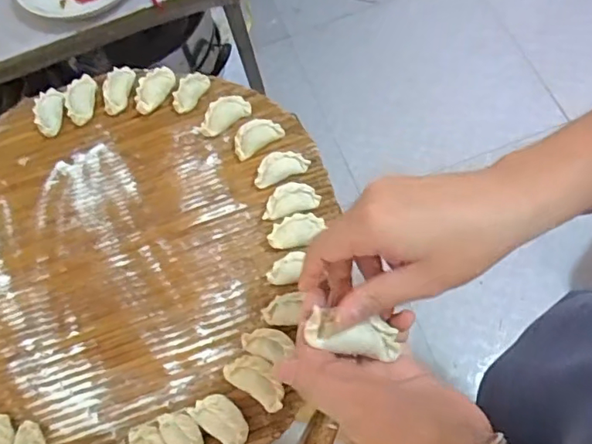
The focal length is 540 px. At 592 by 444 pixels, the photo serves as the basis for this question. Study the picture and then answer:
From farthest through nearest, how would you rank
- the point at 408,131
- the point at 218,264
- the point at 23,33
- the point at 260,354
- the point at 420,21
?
1. the point at 420,21
2. the point at 408,131
3. the point at 23,33
4. the point at 218,264
5. the point at 260,354

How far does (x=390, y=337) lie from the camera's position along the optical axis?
1.090 ft

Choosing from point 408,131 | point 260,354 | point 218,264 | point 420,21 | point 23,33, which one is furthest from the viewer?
point 420,21

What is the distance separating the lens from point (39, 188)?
0.609 m

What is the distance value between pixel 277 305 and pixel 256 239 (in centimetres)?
7.8

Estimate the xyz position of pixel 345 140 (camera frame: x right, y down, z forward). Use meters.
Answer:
(0.142, -0.234, 1.548)

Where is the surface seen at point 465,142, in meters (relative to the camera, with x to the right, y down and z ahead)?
(0.474, -0.223, 1.511)

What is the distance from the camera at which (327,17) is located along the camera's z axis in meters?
1.731

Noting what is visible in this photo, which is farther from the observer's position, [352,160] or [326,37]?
[326,37]

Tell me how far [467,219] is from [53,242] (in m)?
0.453

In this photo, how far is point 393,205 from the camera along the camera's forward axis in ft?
0.934

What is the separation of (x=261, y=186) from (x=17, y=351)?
287 millimetres

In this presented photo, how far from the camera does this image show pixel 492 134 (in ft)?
4.950

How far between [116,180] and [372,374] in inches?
15.44

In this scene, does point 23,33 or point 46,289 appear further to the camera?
point 23,33

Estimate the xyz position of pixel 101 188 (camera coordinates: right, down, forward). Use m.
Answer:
(-0.211, -0.037, 0.595)

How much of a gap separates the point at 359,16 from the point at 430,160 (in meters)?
0.547

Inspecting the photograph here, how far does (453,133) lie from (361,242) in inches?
51.52

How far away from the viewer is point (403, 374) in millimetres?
327

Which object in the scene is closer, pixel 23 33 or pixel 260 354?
pixel 260 354

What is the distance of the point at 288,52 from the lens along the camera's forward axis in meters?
1.663

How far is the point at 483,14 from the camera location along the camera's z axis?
65.66 inches

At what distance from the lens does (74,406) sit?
0.507 meters
